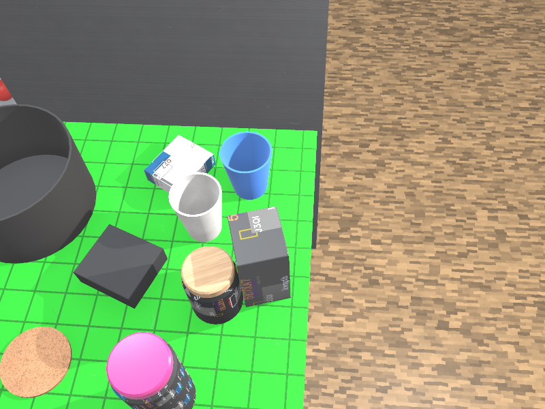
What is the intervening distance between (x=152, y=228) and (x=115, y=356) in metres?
0.274

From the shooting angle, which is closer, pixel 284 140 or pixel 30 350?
pixel 30 350

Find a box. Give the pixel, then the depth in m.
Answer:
(121, 265), 0.734 m

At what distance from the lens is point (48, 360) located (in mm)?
699

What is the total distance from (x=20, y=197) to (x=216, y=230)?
0.315 meters

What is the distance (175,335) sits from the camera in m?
0.713

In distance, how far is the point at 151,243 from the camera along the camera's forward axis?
2.587 ft

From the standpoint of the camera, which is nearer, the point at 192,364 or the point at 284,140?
the point at 192,364

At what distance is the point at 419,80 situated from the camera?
2.194 m

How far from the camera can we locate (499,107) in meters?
2.103

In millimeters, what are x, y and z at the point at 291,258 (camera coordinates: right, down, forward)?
(27, 75, 766)

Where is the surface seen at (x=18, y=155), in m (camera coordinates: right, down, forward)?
(-0.402, -0.078, 0.867)

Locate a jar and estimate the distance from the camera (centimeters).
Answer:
(149, 373), 54.3 centimeters

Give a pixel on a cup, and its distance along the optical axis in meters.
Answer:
(196, 201), 0.784 meters

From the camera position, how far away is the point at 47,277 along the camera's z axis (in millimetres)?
767

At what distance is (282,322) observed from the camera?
71.7 cm

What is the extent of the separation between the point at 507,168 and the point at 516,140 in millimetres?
137

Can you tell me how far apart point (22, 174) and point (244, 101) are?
53.5cm

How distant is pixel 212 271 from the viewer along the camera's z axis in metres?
0.649

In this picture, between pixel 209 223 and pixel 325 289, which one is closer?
pixel 209 223
